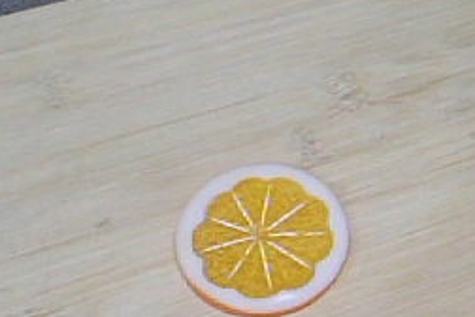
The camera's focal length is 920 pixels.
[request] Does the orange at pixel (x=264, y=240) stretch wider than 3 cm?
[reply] Yes.
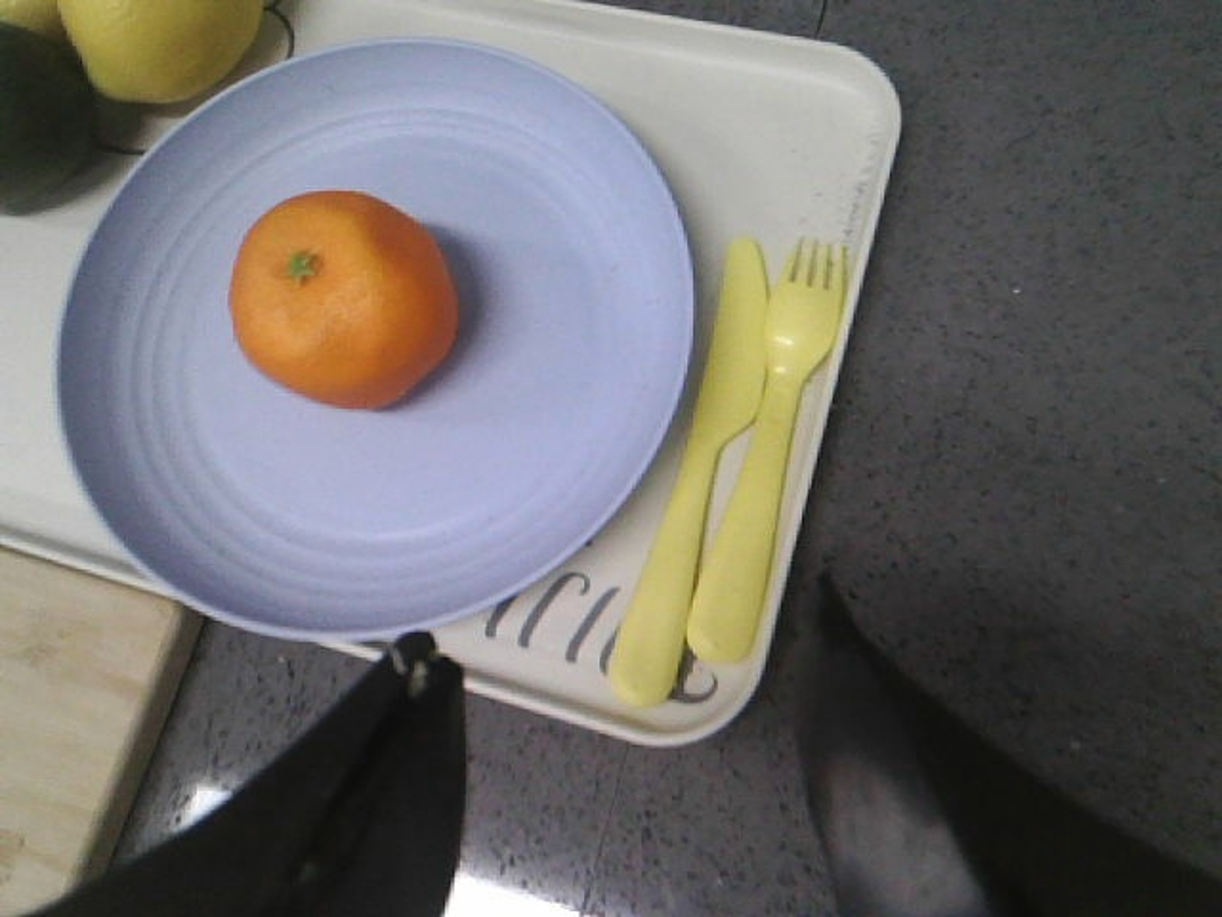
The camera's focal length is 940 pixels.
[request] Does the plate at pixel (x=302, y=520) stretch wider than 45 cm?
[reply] No.
